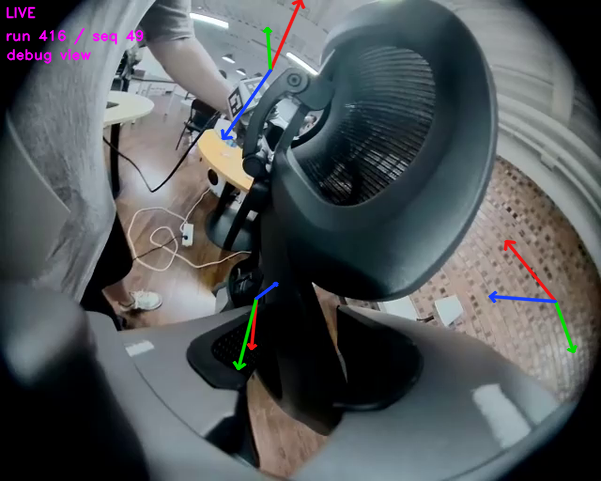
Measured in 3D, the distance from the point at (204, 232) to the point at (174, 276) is 0.461 m.
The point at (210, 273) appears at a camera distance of 0.944 m.
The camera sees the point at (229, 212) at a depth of 1.424 m.
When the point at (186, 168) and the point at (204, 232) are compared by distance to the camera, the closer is the point at (204, 232).
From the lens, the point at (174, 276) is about 0.760 m away.
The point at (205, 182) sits 1.445 m from the camera.
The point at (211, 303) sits 0.831 m from the camera.
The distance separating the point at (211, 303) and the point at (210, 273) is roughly 0.228 m.
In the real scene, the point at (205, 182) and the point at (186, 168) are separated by 0.341 m, point to point.
